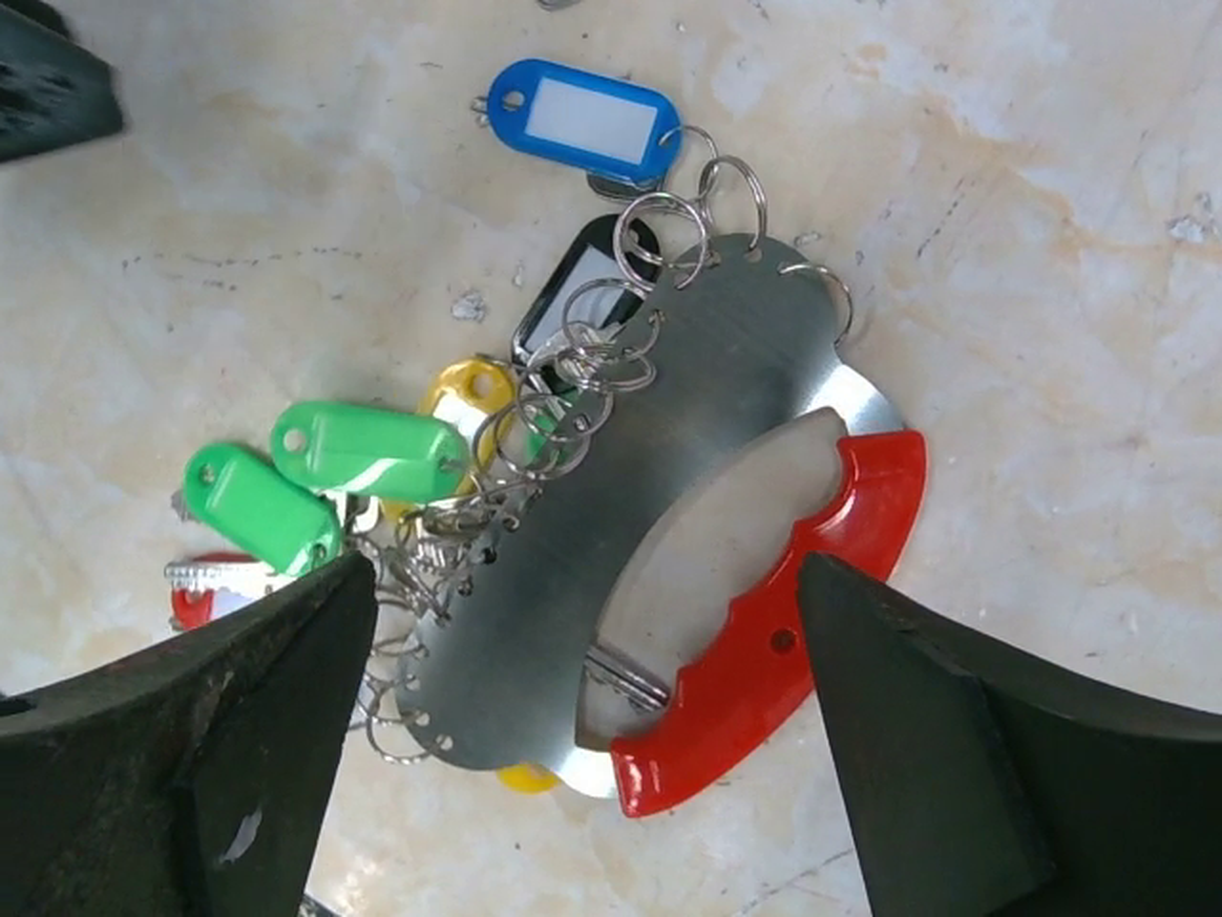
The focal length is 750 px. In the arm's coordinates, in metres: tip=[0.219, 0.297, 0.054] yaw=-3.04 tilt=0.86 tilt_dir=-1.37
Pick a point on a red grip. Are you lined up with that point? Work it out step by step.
Red grip: at (732, 698)
Spot straight below the gripper: (612, 543)
Offset right in the image ≈ 0.030 m
Offset up in the image ≈ -0.037 m
Image right, in the arm's axes = (cos(yaw), sin(yaw)) = (cos(-3.04), sin(-3.04)) = (-0.995, -0.101)
Image up, in the arm's axes = (-sin(yaw), cos(yaw)) = (0.101, -0.995)
Move = offset right × image right + offset up × image up = 0.030 × (-0.995, -0.101) + (-0.037) × (0.101, -0.995) = (-0.034, 0.034) m
Target = tip + move = (0.219, 0.297) + (-0.034, 0.034) = (0.185, 0.331) m
Length of the move = √((-0.034)² + 0.034²) = 0.048 m
Lined up (within 0.02 m)? 0.048 ≥ 0.02, so no
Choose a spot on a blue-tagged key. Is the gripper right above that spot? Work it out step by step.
Blue-tagged key: at (558, 113)
Spot straight below the gripper: (612, 543)
Offset right in the image ≈ -0.012 m
Offset up in the image ≈ 0.105 m
Image right, in the arm's axes = (cos(yaw), sin(yaw)) = (cos(-3.04), sin(-3.04)) = (-0.995, -0.101)
Image up, in the arm's axes = (-sin(yaw), cos(yaw)) = (0.101, -0.995)
Move = offset right × image right + offset up × image up = -0.012 × (-0.995, -0.101) + 0.105 × (0.101, -0.995) = (0.023, -0.103) m
Target = tip + move = (0.219, 0.297) + (0.023, -0.103) = (0.242, 0.194) m
Length of the move = √(0.023² + (-0.103)²) = 0.106 m
Lined up (within 0.02 m)? 0.106 ≥ 0.02, so no
